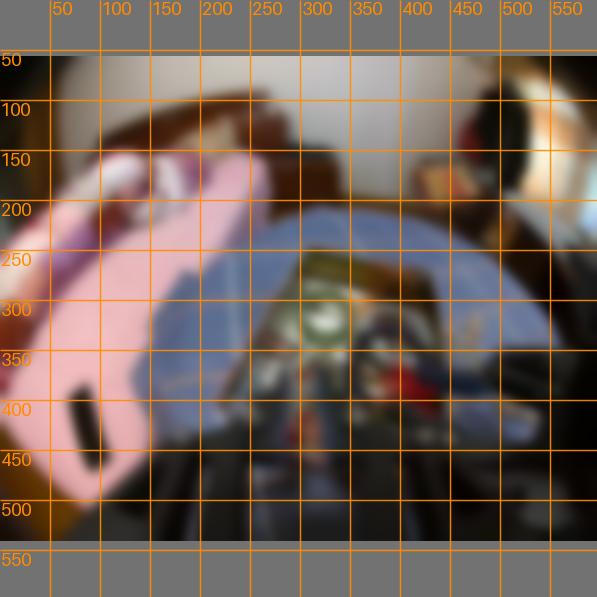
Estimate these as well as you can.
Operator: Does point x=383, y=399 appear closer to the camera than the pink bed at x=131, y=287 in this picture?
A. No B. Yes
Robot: B. Yes
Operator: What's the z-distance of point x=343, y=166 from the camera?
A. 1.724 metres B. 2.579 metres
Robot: A. 1.724 metres
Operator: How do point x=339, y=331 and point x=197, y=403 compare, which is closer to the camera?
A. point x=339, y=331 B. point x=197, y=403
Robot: B. point x=197, y=403
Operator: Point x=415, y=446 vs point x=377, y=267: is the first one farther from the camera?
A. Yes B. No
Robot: B. No
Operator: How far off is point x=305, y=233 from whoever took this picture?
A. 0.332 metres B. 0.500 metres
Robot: A. 0.332 metres
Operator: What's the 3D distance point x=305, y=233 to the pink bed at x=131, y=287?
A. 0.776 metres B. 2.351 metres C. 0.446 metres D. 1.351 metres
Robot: C. 0.446 metres
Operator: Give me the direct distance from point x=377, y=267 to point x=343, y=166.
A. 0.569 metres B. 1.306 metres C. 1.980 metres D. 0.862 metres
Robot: C. 1.980 metres
